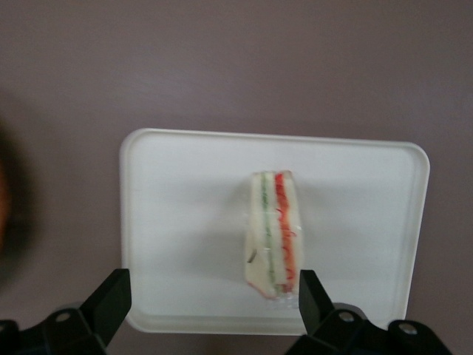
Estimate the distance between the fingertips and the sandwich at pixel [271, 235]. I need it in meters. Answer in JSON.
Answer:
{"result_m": 0.141}
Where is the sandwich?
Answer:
On the white tray
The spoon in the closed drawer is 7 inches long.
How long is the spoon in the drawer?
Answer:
7 inches
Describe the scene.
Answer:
A white rectangular tray with rounded corners lies on a plain brownish-grey surface, with a wrapped sandwich showing red and green layers on it. Two black gripper fingers reach in from the bottom edge. A dark, blurry object is partly visible at the left edge.
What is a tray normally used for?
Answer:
A tray is normally used for holding, carrying or serving items such as food.
